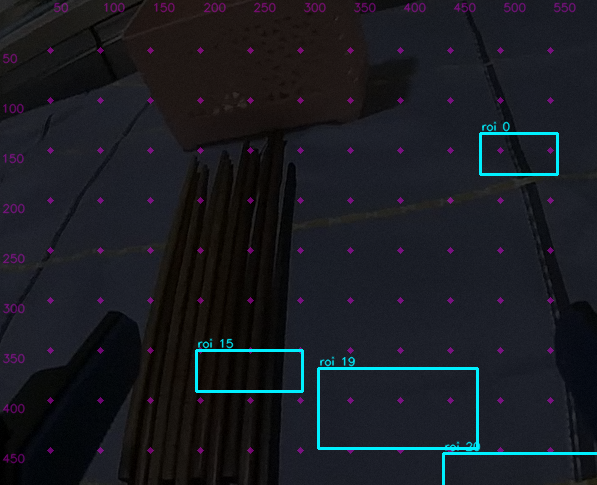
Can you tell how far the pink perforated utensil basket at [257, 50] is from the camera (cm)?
32.9cm
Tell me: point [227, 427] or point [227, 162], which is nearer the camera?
point [227, 427]
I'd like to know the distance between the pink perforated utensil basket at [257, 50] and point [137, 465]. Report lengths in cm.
26.0cm
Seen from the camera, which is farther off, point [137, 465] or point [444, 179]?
point [444, 179]
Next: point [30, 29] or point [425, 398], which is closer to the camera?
point [425, 398]
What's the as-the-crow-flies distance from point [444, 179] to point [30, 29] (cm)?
72.8cm
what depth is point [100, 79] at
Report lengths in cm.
77.5cm
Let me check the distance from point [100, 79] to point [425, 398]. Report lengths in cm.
76.1cm
